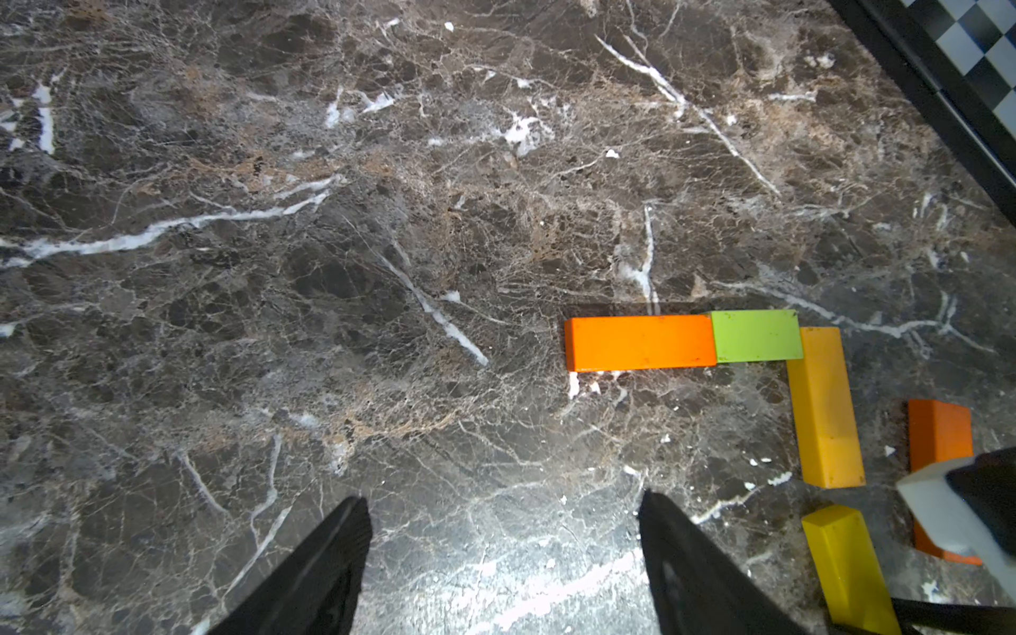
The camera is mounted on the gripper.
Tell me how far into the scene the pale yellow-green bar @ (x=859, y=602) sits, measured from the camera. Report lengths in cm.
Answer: 20.1 cm
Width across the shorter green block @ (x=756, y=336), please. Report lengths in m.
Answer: 0.030 m
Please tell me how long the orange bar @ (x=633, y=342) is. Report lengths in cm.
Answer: 9.2 cm
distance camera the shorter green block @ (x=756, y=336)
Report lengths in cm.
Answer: 21.9 cm
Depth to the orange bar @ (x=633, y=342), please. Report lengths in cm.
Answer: 20.7 cm
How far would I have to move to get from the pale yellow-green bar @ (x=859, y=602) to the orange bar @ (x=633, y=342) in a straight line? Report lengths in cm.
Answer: 18.6 cm
